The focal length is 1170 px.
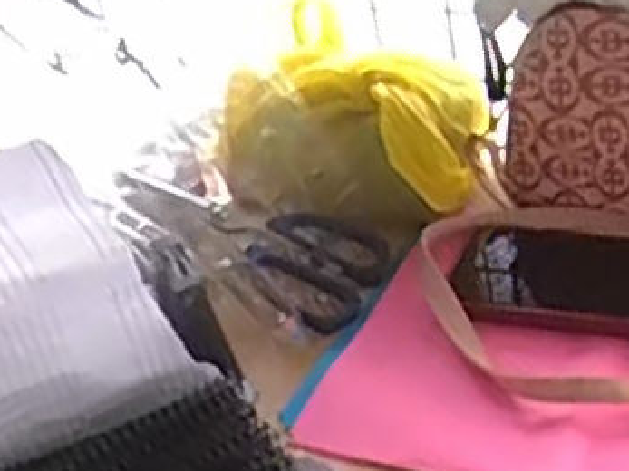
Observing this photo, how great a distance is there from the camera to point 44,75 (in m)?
1.01

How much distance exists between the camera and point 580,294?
82.9cm

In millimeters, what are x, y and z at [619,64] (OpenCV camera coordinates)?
(186, -106, 704)

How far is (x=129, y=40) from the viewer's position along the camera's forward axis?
97.6cm

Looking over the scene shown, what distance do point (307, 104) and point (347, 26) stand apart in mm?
142

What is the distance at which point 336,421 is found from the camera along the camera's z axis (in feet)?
2.23

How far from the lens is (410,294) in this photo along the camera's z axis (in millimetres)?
727

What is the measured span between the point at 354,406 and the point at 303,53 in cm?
28.1

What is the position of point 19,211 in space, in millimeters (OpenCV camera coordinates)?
(-147, -12, 623)

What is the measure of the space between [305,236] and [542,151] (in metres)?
0.17

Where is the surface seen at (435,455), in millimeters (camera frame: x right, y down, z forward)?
(68, 123, 650)

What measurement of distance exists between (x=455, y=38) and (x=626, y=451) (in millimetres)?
361

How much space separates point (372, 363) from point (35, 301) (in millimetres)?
197

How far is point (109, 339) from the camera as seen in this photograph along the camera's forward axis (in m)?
0.64

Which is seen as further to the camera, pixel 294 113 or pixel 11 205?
pixel 294 113

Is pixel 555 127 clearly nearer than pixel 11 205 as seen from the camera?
No

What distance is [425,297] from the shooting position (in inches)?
28.57

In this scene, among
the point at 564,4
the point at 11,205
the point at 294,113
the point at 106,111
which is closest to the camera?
the point at 11,205

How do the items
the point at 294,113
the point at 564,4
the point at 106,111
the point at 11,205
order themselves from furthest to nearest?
1. the point at 106,111
2. the point at 294,113
3. the point at 564,4
4. the point at 11,205

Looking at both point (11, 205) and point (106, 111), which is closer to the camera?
point (11, 205)

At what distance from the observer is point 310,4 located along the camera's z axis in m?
0.86

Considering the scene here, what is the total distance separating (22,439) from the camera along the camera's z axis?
2.156 ft

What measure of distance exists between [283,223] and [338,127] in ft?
0.26
